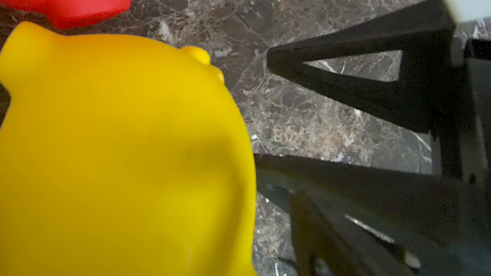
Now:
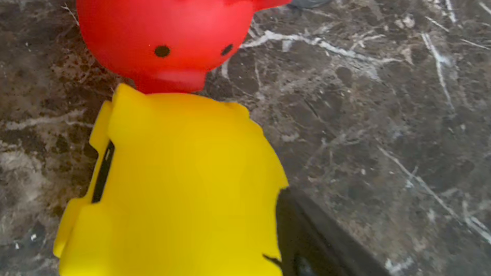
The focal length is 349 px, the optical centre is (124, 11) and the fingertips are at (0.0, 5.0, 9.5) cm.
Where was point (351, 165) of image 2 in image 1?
[285, 74]
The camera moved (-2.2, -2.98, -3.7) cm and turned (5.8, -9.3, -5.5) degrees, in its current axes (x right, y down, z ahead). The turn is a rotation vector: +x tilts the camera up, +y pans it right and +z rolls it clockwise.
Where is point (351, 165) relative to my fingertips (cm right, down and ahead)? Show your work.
In image 1: (285, 74)
Lens distortion: small, but non-square pixels can throw off triangulation
Estimated depth ≈ 27.0 cm
Right of the camera ≈ 17.7 cm
Down from the camera ≈ 11.2 cm
From the fingertips = (right, down, depth) − fingertips = (17.7, 11.2, 27.0) − (0.0, 5.0, 9.5) = (17.7, 6.2, 17.5) cm
Would the fingertips close on that exact spot? no
